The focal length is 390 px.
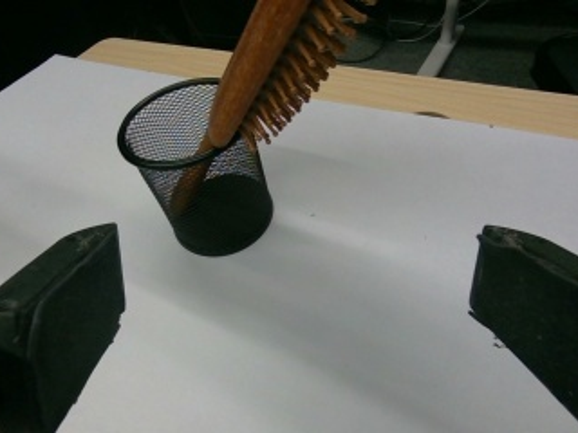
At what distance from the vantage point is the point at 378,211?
0.987 feet

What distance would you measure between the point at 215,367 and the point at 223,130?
0.144 meters

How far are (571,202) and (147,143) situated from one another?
29.9 cm

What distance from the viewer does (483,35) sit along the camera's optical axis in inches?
63.37

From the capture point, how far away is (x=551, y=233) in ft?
0.888

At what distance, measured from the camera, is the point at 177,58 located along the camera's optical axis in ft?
1.810

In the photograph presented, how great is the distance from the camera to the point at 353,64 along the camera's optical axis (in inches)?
63.55

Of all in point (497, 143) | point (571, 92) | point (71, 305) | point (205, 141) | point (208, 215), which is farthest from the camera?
point (571, 92)

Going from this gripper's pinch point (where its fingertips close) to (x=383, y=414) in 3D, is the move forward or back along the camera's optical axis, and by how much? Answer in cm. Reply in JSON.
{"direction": "forward", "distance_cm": 10.1}

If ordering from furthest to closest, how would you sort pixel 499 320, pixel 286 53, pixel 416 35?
pixel 416 35
pixel 286 53
pixel 499 320

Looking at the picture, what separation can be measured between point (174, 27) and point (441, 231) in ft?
5.117

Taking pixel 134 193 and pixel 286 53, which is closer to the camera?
pixel 286 53

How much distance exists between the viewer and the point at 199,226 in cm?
26.8

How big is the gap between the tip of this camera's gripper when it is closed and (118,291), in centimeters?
5.0

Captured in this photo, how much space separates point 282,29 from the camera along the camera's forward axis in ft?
0.495

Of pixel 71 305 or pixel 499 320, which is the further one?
pixel 499 320

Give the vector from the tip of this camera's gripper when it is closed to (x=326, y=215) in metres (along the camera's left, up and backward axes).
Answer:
(-0.027, 0.007, -0.193)

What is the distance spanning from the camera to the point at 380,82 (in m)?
0.447

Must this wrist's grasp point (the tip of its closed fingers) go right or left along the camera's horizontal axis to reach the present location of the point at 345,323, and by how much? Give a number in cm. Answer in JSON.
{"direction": "right", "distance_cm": 3.4}

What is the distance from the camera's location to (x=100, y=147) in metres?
0.406

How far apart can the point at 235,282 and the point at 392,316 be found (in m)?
0.107

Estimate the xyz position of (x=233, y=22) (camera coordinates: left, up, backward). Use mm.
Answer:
(226, 792, -1582)

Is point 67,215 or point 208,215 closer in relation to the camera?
point 208,215

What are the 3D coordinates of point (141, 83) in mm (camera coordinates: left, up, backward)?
(185, 167, -480)

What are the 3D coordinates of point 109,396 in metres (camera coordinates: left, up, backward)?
(0.112, -0.112, -0.236)

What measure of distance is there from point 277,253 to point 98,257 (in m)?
0.217

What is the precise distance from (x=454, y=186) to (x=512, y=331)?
0.791 ft
